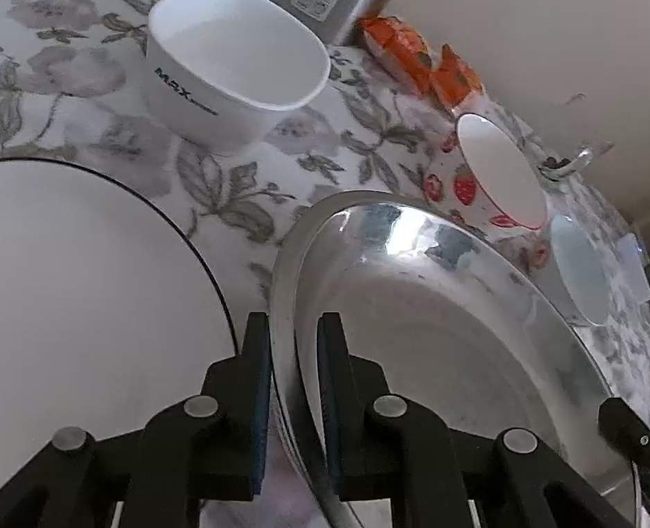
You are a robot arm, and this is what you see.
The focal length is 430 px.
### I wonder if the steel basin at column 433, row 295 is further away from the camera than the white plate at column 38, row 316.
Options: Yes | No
Yes

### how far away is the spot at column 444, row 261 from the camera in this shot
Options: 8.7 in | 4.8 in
8.7 in

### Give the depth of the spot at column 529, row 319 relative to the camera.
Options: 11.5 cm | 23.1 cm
23.1 cm

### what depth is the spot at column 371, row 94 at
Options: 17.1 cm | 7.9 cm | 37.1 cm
37.1 cm

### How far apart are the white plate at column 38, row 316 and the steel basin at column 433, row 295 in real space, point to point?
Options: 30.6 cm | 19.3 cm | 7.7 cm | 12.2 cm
19.3 cm

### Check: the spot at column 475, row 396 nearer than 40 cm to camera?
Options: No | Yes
Yes

